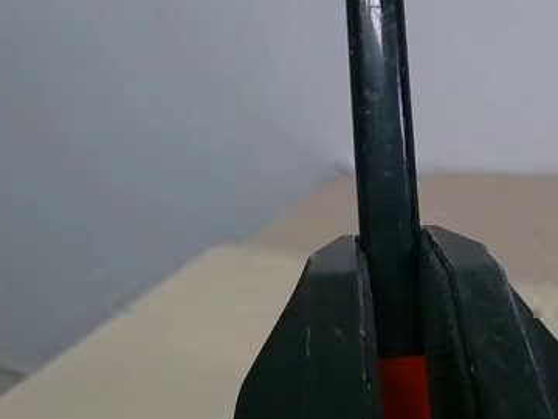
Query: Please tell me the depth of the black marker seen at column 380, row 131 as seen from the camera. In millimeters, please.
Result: 94
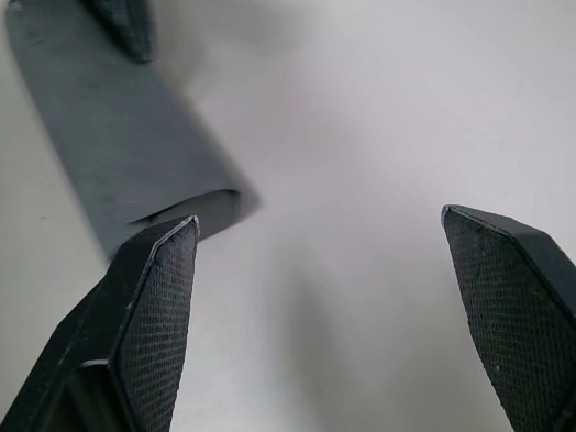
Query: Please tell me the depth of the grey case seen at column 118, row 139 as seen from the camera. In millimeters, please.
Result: 181
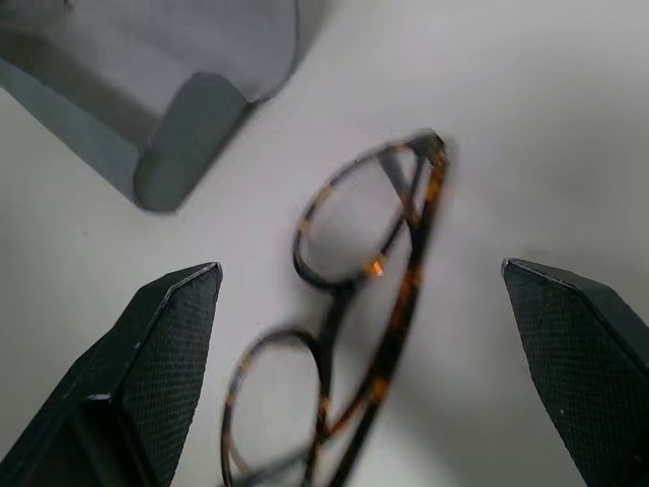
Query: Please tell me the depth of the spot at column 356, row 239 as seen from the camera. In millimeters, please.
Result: 135
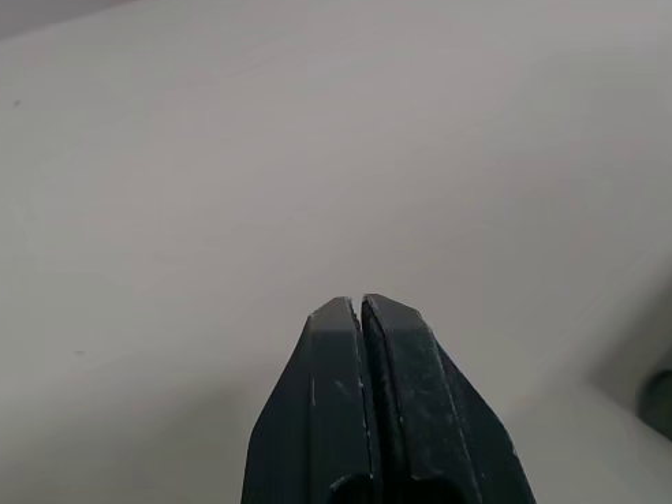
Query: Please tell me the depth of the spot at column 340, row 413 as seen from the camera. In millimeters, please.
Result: 65
